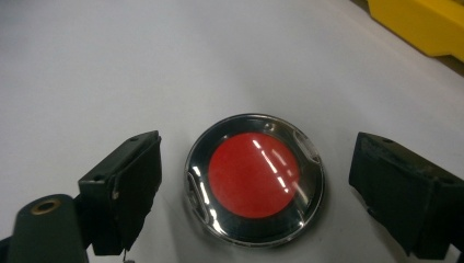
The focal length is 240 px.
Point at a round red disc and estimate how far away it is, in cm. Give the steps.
Location: (253, 172)
Opposite edges: (208, 175), (299, 175)
Span in the image = 299 - 208 = 91 px
Real span ≈ 4.0 cm
Distance = focal length * real span / span in the image = 240 * 4.0 / 91 = 10.5 cm
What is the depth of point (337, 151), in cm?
11.6
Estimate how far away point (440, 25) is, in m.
0.135
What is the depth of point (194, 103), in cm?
13.7
